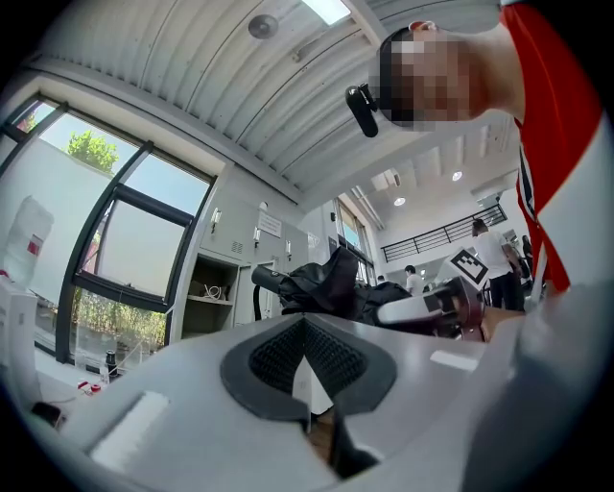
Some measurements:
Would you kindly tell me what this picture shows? It is a fisheye view from a gripper inside a bright room, with a person leaning in at the upper right, large windows on the left and other people in the background.
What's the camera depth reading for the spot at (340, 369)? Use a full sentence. The z-distance from the camera to the spot at (340, 369) is 6.9 cm.
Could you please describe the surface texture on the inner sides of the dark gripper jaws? The inner sides of the jaws have a dark, textured surface with a fine, repeating grid-like pattern.
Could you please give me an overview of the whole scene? The camera looks past a pair of dark gripper jaws into a bright white room with a ridged ceiling and large dark-framed windows on the left. Pale lockers stand against the wall, and black items lie beyond the jaws. A person in a red and white top with a dark device on their head leans in from the right, while a few other people are visible farther back below a railing.
